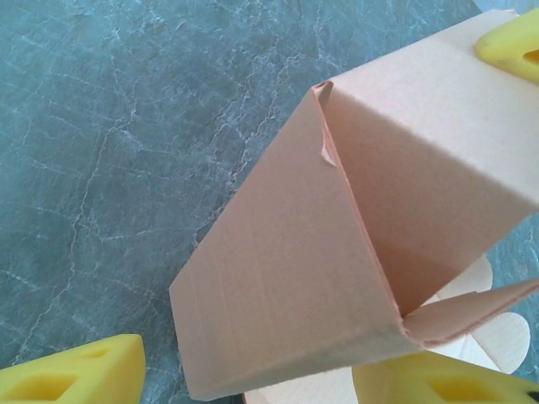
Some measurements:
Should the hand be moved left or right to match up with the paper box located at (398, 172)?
Right.
